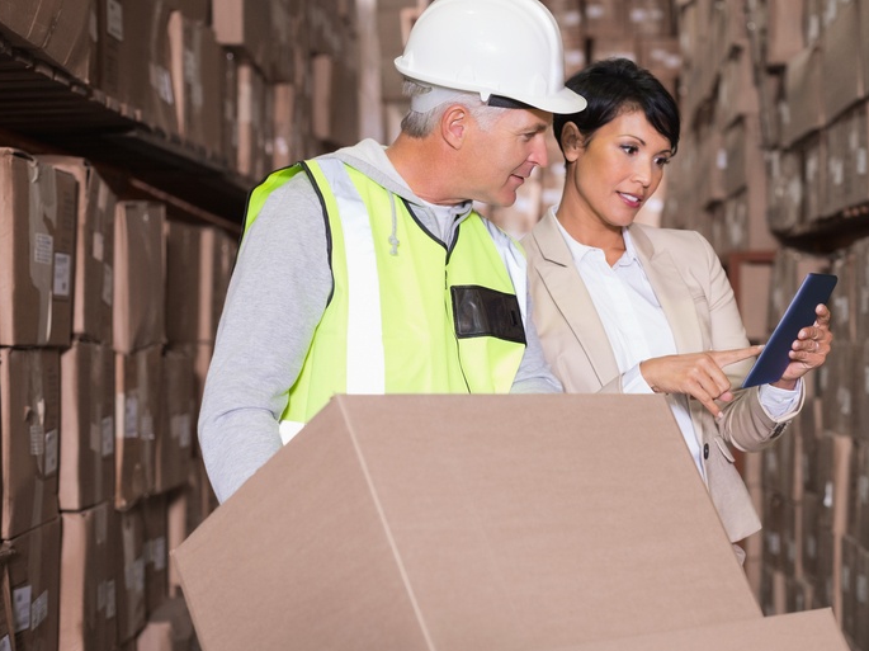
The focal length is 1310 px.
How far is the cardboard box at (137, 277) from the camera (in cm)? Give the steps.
Edge pixels: (140, 201), (140, 349)
True span ≈ 37.2 cm
Apparent span = 349 − 201 = 148 px
Distance = focal length × true span ÷ apparent span = 1310 × 37.2 ÷ 148 = 329.3 cm
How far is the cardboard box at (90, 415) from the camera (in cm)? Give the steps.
Edge pixels: (87, 341), (86, 508)
True span ≈ 36.6 cm
Apparent span = √((87 − 86)² + (508 − 341)²) = 167 px
Distance = focal length × true span ÷ apparent span = 1310 × 36.6 ÷ 167 = 287.1 cm
